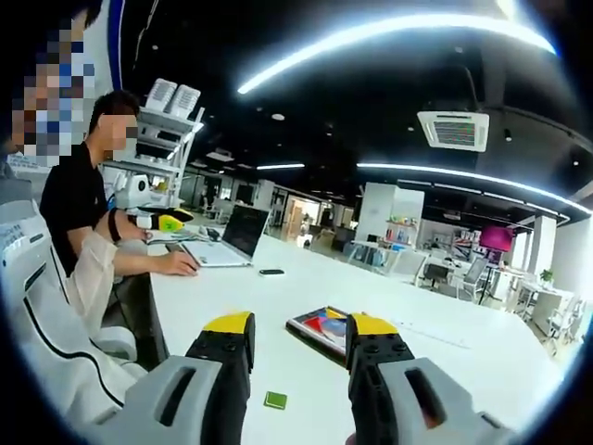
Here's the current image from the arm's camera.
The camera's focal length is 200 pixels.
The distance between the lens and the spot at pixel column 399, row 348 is 6.5 centimeters.
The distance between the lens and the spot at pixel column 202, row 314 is 38.4 centimeters.
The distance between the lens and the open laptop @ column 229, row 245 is 99.8 centimeters.
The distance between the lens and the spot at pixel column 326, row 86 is 204.0 centimeters.
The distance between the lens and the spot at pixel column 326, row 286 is 78.6 centimeters.
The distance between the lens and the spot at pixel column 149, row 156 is 272.8 centimeters.
